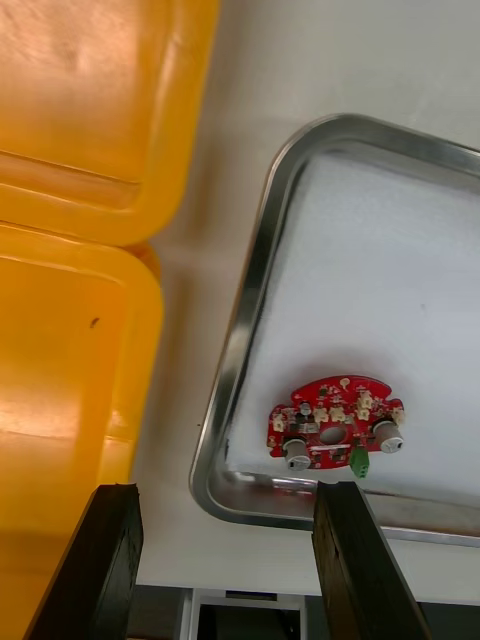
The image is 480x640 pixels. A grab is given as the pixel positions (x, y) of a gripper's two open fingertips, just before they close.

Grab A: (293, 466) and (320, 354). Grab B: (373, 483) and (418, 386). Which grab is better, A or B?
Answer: A

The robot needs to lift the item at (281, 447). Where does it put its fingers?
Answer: [[359, 481], [406, 383]]

